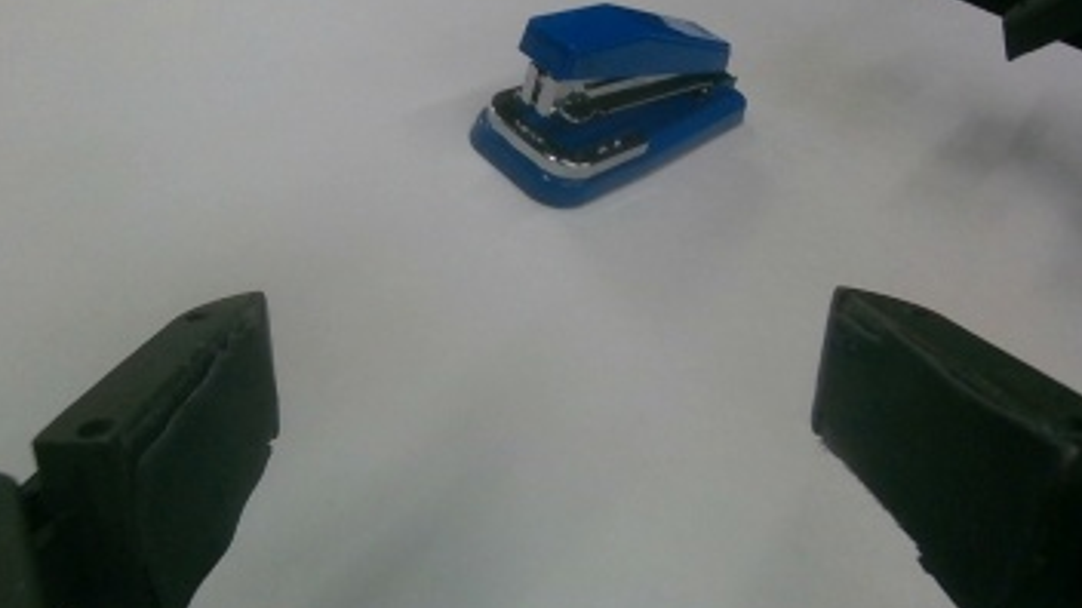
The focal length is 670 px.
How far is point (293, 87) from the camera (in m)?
0.268
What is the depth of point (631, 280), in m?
0.227
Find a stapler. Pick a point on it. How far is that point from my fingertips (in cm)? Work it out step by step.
Where the fingertips would meet: pixel (536, 327), depth ≈ 11.4 cm
Stapler: pixel (625, 96), depth ≈ 26.0 cm
Forward = object depth - fingertip depth = 26.0 - 11.4 = 14.6 cm
Right of the fingertips ≈ 4.7 cm
Down from the fingertips ≈ -8.0 cm
Total distance = sqrt(forward^2 + right^2 + down^2) = sqrt(14.6^2 + 4.7^2 + (-8.0)^2) = 17.3 cm
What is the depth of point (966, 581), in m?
0.069
